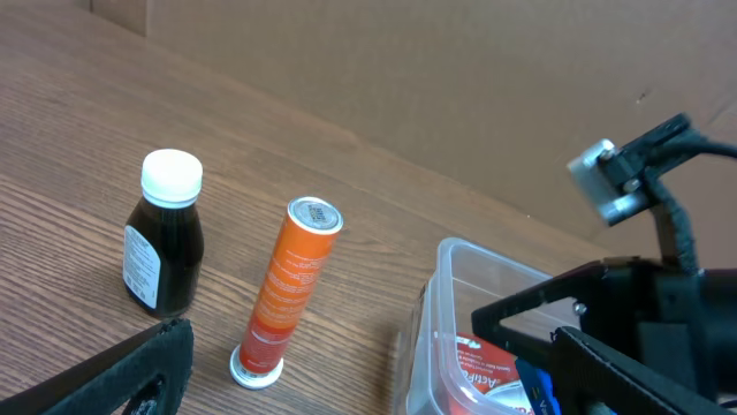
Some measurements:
vertical gripper-frame offset to the white cap seen at 173,167? Answer in a sentence. In the tool frame, the up-or-down offset from the tool line to the white cap seen at 173,167 is 2 mm up.
Figure out whether the container seen at 477,277 lies left or right of the hand. Answer in a sentence. From the hand's current position, the container seen at 477,277 is to the right.
Looking at the gripper, is the white cap seen at 173,167 off to its left or its right? Answer in a sentence. To grasp the white cap seen at 173,167, the jaws have to slide left.
gripper axis vs the bottle seen at 165,243: inside 50 mm? Write 1 for yes and 0 for no. 0
remaining end effector advance to the container seen at 477,277? Answer in a sentence. The along-axis distance from the fingertips to the container seen at 477,277 works out to 160 mm.
